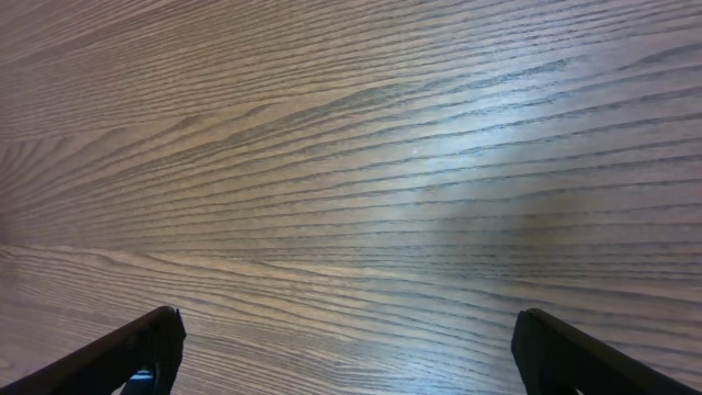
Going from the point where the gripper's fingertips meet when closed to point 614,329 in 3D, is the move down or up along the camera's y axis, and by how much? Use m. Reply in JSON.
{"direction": "down", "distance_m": 0.036}

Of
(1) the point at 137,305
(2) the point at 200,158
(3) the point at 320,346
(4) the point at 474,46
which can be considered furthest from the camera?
(1) the point at 137,305

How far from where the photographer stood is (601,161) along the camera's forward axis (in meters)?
0.182

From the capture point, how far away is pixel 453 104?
0.686ft

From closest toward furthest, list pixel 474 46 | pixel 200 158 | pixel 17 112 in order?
pixel 474 46 < pixel 200 158 < pixel 17 112

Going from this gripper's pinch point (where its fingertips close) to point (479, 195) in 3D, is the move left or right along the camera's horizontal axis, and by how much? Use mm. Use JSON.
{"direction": "right", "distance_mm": 78}

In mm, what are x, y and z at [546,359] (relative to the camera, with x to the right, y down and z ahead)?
(45, 37, 80)

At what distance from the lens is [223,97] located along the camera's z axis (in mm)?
279

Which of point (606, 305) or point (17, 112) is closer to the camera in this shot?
point (606, 305)

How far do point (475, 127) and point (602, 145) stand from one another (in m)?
0.064

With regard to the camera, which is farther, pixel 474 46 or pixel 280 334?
pixel 280 334

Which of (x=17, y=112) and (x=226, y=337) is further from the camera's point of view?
(x=17, y=112)

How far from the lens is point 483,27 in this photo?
19.8 cm

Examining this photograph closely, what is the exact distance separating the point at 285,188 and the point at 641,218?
0.213 m

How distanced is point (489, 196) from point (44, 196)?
469mm

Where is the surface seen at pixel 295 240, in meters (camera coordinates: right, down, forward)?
(-0.039, 0.033, 0.265)

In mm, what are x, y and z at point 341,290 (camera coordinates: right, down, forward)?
(-4, 67, 254)

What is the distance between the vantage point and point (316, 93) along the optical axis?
24.5 cm

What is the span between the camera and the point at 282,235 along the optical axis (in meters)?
0.270

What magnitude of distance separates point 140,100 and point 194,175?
0.090m

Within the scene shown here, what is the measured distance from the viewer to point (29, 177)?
0.409 meters

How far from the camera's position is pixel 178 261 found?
320 mm

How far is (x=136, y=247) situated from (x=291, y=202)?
0.614 feet

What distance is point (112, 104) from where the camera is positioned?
0.335m

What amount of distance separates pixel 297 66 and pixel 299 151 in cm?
6.0

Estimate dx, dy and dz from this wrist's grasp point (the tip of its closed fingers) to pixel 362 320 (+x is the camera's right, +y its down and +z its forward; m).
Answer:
(0.011, 0.053, 0.155)

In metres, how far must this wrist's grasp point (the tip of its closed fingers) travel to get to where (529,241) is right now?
0.148
